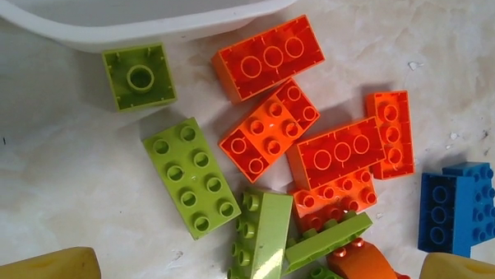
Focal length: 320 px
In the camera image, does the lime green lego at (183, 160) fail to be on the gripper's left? no
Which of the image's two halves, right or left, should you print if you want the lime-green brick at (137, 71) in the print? left
